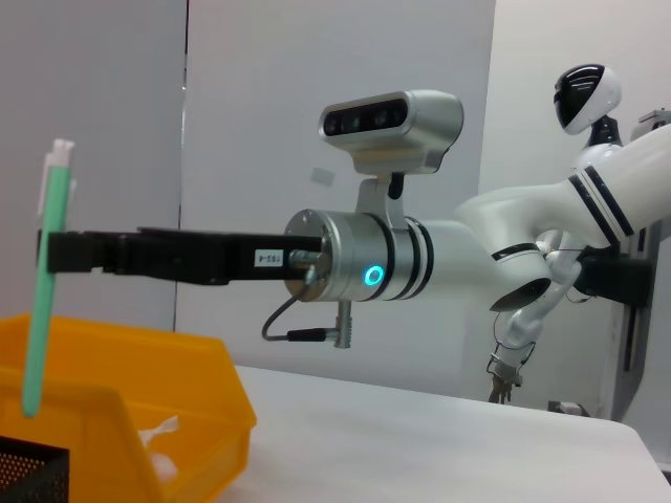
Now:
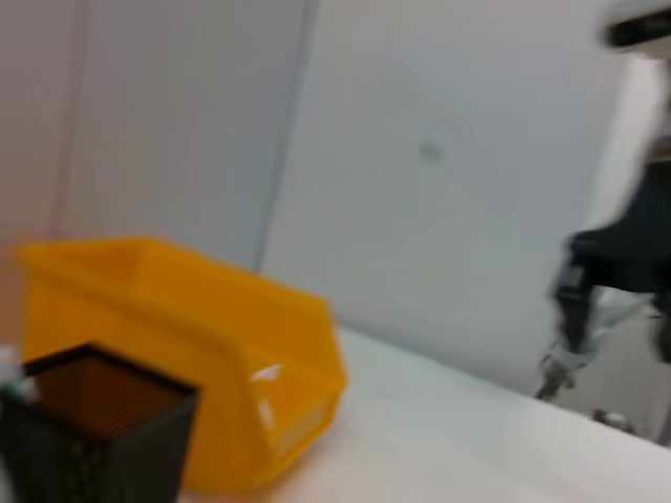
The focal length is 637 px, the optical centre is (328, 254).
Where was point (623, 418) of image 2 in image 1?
[576, 405]
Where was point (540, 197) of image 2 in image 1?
[428, 204]
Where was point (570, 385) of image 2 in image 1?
[519, 382]
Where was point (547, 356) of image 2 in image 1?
[492, 360]
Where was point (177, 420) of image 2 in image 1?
[45, 488]
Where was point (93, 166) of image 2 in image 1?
out of view
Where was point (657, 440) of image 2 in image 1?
[610, 417]
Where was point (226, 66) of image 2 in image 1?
[94, 132]
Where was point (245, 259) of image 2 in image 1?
[157, 321]
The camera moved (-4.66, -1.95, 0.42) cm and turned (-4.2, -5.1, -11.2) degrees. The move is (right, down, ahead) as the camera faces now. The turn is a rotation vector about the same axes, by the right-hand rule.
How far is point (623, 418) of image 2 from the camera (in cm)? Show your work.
Match in image 1: (576, 405)
Lens distortion: small
Without the rotation = (576, 405) rotated by (4.2, 5.1, 11.2) degrees = (608, 413)
Disparity in x = 608 - 623 = -15 px
Pixels from centre = 608 - 328 = 280 px
Depth = (focal length * move right - pixels from centre * move ahead) / disparity = (637 * (-4.66) - 280 * 0.42) / (-15) = (-2968.42 - 117.6) / (-15) = -3086.02 / (-15) = 205.7 cm
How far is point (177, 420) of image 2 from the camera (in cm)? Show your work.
Match in image 1: (45, 488)
Lens distortion: small
Without the rotation = (45, 488) rotated by (4.2, 5.1, 11.2) degrees = (82, 379)
Disparity in x = 82 - 177 = -95 px
Pixels from centre = 82 - 328 = -246 px
Depth = (focal length * move right - pixels from centre * move ahead) / disparity = (637 * (-4.66) - (-246) * 0.42) / (-95) = (-2968.42 - (-103.32)) / (-95) = -2865.1 / (-95) = 30.2 cm
